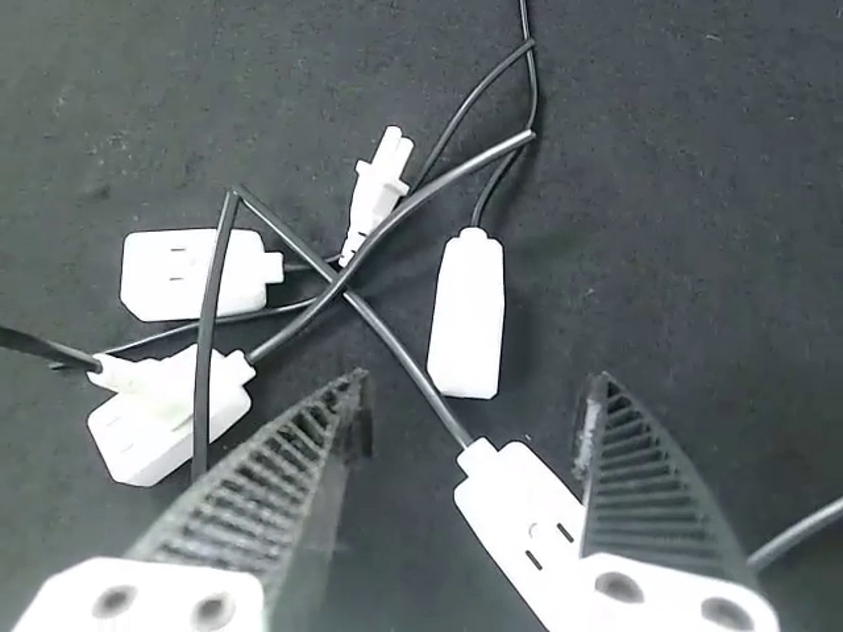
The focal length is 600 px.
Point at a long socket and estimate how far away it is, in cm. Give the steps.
Location: (468, 314)
Opposite edges: (460, 396), (475, 227)
Size in the image = sqrt((475 - 460)^2 + (396 - 227)^2) = 170 px
Physical size ≈ 5.7 cm
Depth = focal length * physical size / size in the image = 600 * 5.7 / 170 = 20.1 cm
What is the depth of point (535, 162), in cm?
22.7
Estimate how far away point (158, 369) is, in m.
0.205
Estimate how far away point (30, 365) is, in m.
0.243
